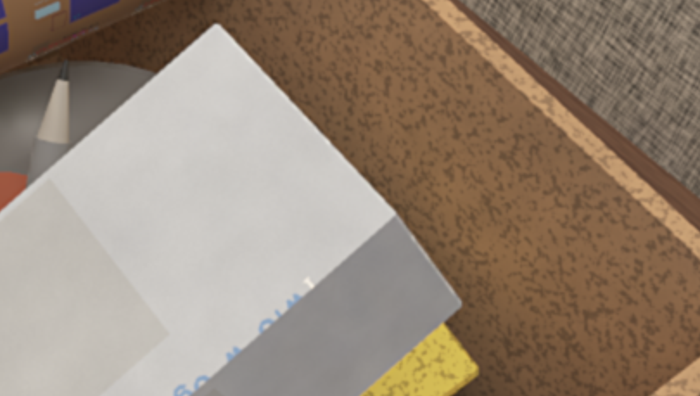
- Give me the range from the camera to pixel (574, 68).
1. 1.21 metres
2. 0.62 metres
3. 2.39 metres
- 1
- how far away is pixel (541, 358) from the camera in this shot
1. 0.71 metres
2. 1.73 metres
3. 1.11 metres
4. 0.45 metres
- 1
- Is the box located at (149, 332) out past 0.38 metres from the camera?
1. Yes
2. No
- 1
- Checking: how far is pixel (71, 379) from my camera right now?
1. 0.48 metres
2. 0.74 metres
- 1
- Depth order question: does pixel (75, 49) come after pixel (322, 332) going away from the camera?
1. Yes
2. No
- 1
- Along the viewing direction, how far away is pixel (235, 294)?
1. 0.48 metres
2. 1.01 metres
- 1
